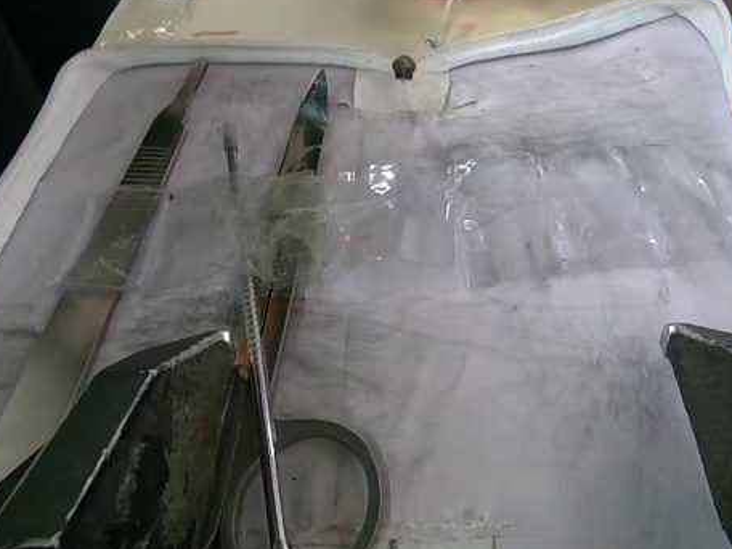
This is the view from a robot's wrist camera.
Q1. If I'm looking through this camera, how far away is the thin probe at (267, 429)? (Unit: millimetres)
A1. Around 96 millimetres

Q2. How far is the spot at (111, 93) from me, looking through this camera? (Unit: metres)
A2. Around 0.18 metres

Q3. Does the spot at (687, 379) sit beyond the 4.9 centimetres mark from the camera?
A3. Yes

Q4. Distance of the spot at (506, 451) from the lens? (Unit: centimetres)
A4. Around 9 centimetres

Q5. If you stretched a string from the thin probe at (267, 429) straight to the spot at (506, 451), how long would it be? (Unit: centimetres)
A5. Around 4 centimetres

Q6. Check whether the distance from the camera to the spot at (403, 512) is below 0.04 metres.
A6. No

